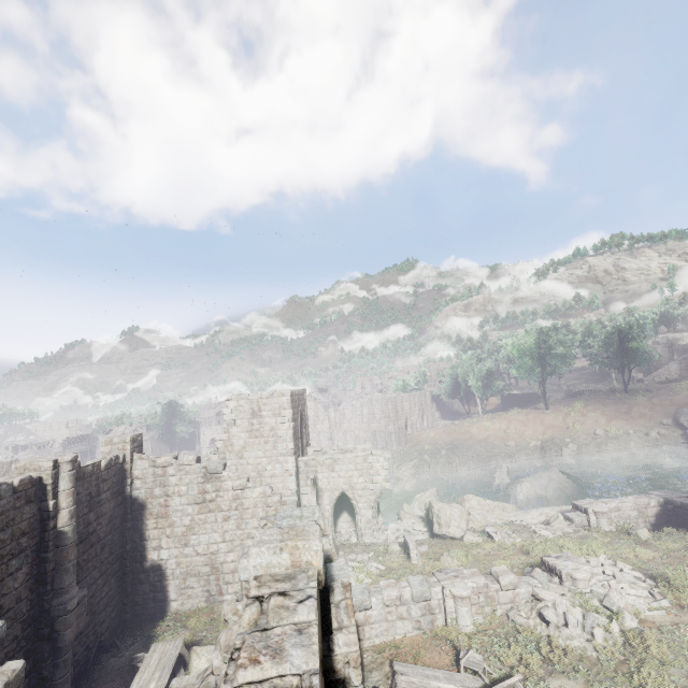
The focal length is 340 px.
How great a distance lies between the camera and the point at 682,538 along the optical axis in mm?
16078

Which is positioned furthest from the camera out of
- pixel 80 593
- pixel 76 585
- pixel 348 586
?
pixel 76 585

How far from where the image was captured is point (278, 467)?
22.0m

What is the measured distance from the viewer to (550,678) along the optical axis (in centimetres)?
999

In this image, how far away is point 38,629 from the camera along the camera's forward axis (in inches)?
442

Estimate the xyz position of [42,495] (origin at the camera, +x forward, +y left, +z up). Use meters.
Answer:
(11.84, 10.38, -5.20)

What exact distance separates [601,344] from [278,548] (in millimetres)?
58942

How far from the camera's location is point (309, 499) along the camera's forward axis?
22750 mm

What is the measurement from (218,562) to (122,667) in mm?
4617

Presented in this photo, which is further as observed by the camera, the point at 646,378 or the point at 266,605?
the point at 646,378

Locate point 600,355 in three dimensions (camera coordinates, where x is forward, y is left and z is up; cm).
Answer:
(7944, -5921, -261)

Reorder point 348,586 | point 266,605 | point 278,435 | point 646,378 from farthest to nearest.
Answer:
point 646,378
point 278,435
point 348,586
point 266,605

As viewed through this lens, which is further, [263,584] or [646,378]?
[646,378]

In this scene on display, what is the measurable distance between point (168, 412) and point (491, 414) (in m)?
68.1

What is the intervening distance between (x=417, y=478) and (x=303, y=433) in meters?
21.8

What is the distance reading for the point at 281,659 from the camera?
2.33m

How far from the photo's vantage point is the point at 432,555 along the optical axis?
17531mm

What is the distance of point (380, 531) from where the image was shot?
72.8 ft

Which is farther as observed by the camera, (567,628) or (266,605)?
(567,628)

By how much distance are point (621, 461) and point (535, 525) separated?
26.2 m

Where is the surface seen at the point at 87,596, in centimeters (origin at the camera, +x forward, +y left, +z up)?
(1366, 1018, -1001)

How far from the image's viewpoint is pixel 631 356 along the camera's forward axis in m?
47.2

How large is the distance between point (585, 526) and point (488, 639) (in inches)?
418
